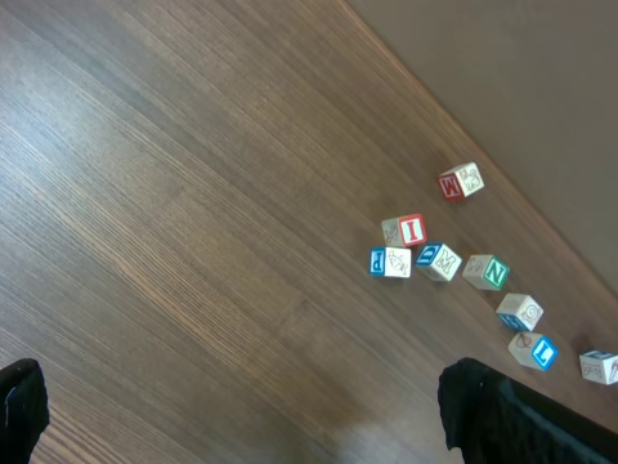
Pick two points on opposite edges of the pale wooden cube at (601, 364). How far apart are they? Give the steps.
Real size ~ 3.8 cm
Edge pixels: (601, 351), (601, 383)
Size in the image = 383 - 351 = 32 px
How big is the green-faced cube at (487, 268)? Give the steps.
Real size ~ 4.2 cm
Edge pixels: (477, 288), (495, 256)
Size in the image = sqrt((495 - 477)**2 + (288 - 256)**2) = 37 px
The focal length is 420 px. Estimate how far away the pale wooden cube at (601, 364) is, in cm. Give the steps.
Depth = focal length * real size / size in the image = 420 * 3.8 / 32 = 49.9 cm
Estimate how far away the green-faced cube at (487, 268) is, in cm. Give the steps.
Depth = focal length * real size / size in the image = 420 * 4.2 / 37 = 47.7 cm
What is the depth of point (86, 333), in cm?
37.5
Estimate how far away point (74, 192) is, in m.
0.381
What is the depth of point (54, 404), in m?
0.363
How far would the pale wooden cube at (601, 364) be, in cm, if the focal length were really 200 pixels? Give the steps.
Depth = focal length * real size / size in the image = 200 * 3.8 / 32 = 23.8 cm
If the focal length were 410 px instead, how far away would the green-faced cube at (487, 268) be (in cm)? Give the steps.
Depth = focal length * real size / size in the image = 410 * 4.2 / 37 = 46.5 cm
